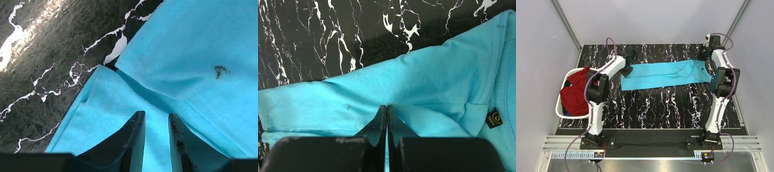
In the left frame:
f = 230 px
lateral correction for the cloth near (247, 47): right
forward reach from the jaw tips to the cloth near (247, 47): 5.5 centimeters
